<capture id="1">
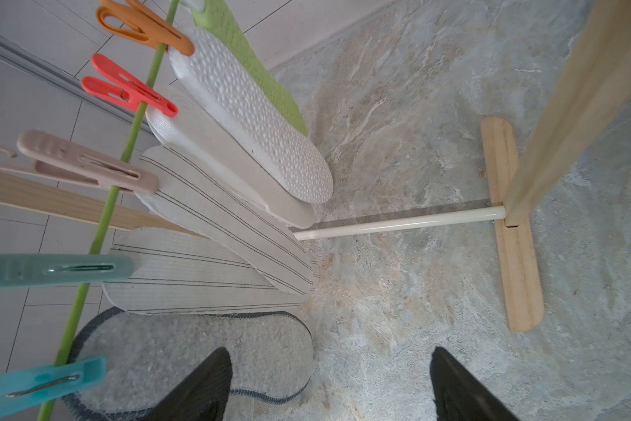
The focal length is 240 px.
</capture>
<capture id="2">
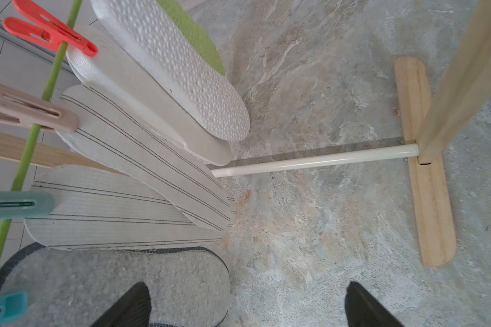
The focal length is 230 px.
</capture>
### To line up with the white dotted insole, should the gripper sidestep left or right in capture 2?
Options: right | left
left

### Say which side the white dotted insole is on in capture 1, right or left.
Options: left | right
left

